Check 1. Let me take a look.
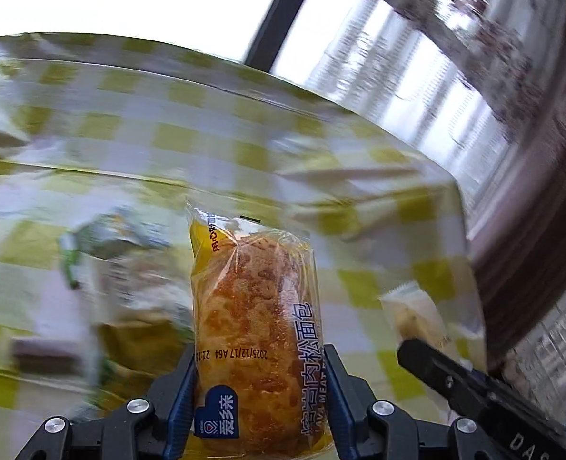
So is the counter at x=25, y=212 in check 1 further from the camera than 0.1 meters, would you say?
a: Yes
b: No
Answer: a
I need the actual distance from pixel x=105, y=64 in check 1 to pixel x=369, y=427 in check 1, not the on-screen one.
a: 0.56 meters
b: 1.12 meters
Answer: a
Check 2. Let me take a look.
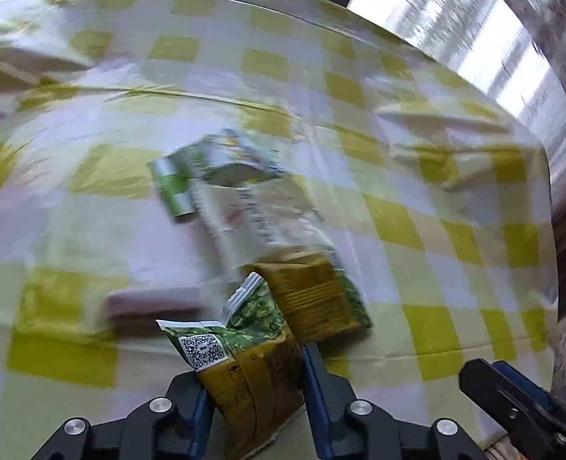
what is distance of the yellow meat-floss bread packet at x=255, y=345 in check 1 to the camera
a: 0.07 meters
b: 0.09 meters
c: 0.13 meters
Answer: b
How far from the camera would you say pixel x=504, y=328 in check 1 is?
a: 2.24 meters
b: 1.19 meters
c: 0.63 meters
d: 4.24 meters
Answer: b
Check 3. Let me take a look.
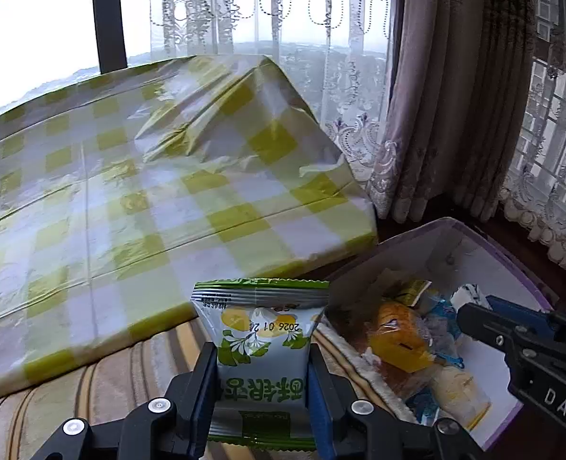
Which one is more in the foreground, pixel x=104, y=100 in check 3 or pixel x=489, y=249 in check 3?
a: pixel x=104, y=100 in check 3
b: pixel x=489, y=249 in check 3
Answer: b
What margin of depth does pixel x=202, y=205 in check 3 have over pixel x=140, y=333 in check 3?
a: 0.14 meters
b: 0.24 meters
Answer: a
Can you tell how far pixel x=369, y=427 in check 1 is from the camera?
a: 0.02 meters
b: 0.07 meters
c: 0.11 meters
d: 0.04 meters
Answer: b
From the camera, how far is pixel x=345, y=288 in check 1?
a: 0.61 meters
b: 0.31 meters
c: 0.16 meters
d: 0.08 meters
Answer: b
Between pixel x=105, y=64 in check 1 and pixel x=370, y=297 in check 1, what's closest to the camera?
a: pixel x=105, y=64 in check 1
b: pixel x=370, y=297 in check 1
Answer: b
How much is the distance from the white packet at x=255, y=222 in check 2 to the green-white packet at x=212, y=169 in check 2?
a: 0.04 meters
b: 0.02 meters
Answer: a
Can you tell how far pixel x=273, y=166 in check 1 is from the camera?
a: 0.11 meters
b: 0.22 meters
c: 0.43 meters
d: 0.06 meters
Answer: c
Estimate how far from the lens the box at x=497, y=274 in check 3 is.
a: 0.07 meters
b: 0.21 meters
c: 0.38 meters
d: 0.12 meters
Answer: c
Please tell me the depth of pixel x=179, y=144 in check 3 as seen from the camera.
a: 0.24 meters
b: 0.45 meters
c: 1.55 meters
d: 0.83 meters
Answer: b
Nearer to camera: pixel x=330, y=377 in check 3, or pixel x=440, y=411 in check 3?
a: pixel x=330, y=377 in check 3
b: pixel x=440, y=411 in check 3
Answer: a
